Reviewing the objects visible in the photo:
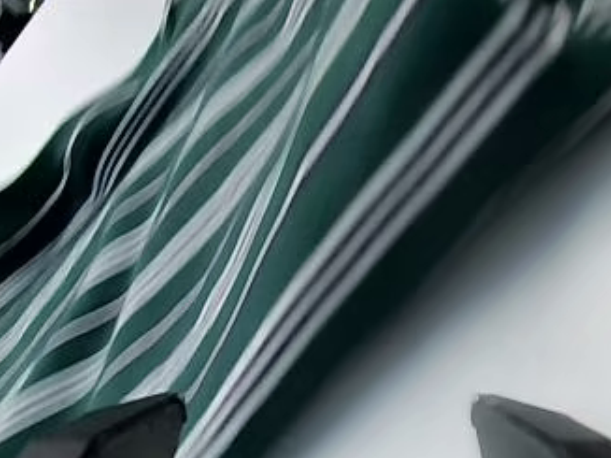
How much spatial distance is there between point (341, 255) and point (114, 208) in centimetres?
17.1

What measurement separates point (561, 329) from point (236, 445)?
0.08 metres

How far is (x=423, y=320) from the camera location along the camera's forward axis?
0.13 metres

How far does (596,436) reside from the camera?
0.07 m

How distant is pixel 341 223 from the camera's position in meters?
0.13

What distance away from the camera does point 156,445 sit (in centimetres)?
8.4

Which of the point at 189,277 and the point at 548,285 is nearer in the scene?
the point at 548,285

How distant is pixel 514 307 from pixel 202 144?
13.8 cm

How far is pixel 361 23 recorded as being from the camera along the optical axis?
13.9cm

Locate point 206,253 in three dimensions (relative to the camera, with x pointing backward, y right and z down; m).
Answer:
(-0.176, -0.030, 0.008)

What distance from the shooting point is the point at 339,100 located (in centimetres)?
13.5

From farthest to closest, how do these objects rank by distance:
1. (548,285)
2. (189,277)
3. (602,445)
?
(189,277) → (548,285) → (602,445)

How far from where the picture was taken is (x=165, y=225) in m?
0.21

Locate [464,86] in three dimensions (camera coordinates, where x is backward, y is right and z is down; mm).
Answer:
(-127, 33, -29)

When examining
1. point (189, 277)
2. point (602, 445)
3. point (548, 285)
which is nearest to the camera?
point (602, 445)

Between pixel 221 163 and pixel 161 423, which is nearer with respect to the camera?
pixel 161 423

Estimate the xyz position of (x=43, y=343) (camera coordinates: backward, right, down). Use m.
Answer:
(-0.214, -0.101, 0.044)

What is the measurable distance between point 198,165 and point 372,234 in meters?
0.10

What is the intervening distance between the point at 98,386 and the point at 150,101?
0.17m

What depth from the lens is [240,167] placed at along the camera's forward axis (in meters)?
0.20

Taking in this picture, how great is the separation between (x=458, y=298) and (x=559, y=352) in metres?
0.03

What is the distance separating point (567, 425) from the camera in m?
0.07

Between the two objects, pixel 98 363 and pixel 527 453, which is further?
pixel 98 363
